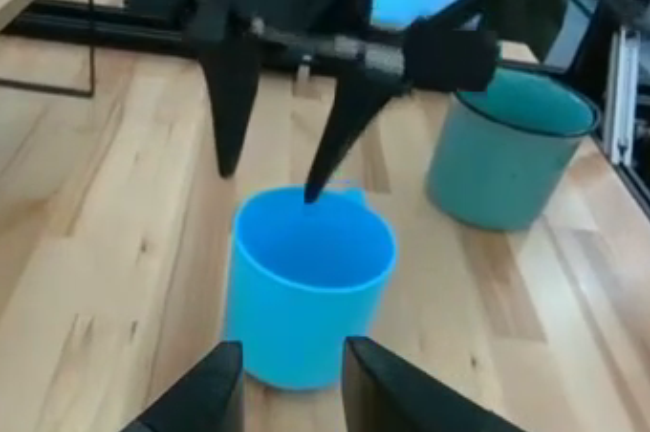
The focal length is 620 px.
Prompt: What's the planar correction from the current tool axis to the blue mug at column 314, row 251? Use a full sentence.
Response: To line the gripper up with the blue mug at column 314, row 251 in its own frame, it should move 37 millimetres to the right and 67 millimetres down.

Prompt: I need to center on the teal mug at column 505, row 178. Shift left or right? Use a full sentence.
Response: Compared with the jaws, the teal mug at column 505, row 178 is off to the right.

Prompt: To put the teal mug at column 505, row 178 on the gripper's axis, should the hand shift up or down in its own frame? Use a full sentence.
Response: To aim directly at the teal mug at column 505, row 178, the end effector must shift, in its own frame, down.

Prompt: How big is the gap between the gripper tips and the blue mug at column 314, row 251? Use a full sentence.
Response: Distance from the claw tips to the blue mug at column 314, row 251 is estimated at 266 millimetres.

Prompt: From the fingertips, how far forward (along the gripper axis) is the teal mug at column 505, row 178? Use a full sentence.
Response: Only counting the approach direction, the teal mug at column 505, row 178 is forward of the fingertip plane by 361 millimetres.

